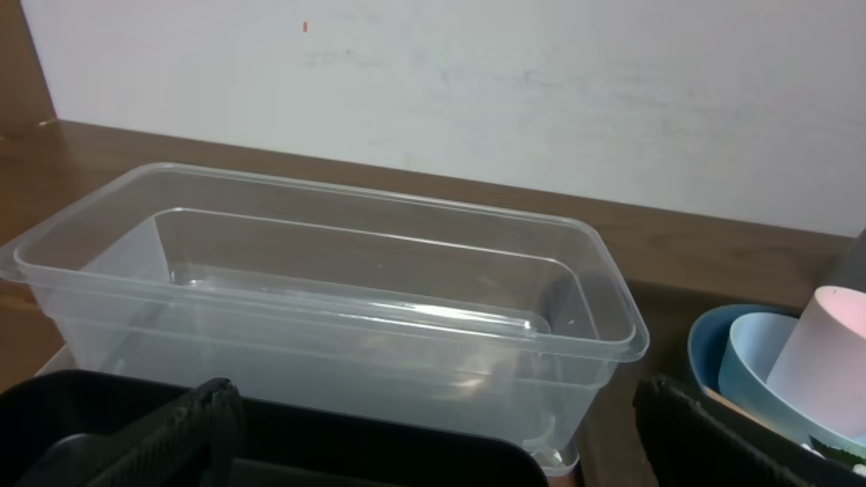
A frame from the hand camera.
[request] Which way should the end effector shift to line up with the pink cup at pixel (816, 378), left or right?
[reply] In the photo, the pink cup at pixel (816, 378) is found to the right of the gripper.
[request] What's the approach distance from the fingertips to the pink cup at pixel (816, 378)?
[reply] Along the gripper's pointing direction, the pink cup at pixel (816, 378) lies ahead of the fingertips by 14.4 centimetres.
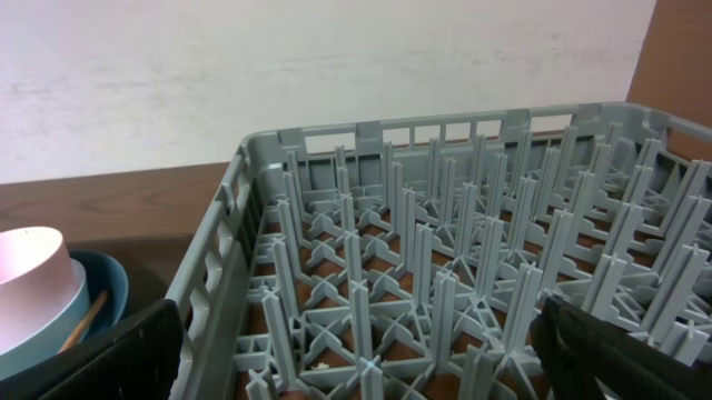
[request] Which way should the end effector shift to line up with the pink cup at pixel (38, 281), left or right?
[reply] In the photo, the pink cup at pixel (38, 281) is found to the left of the gripper.
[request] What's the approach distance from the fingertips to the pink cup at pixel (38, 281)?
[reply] Along the gripper's pointing direction, the pink cup at pixel (38, 281) lies ahead of the fingertips by 13.0 centimetres.
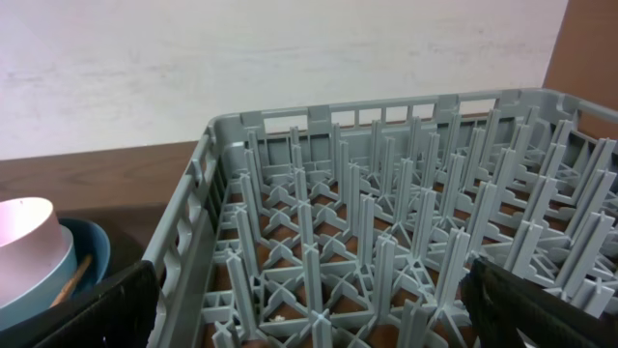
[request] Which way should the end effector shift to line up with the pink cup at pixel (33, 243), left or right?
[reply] In the photo, the pink cup at pixel (33, 243) is found to the left of the gripper.
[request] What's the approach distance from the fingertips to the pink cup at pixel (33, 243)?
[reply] Along the gripper's pointing direction, the pink cup at pixel (33, 243) lies ahead of the fingertips by 13.1 centimetres.
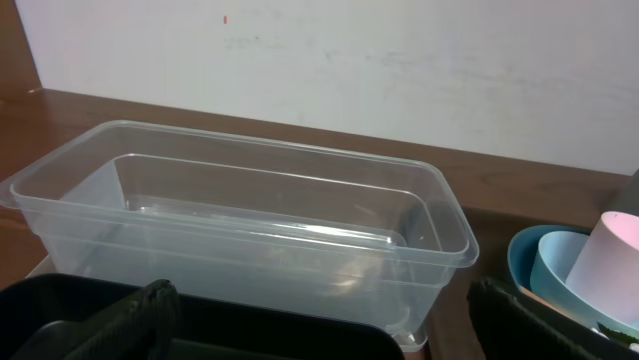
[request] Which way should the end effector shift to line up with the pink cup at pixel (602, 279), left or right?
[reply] In the photo, the pink cup at pixel (602, 279) is found to the right of the gripper.
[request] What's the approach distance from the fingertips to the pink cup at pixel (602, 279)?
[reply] Along the gripper's pointing direction, the pink cup at pixel (602, 279) lies ahead of the fingertips by 14.4 centimetres.
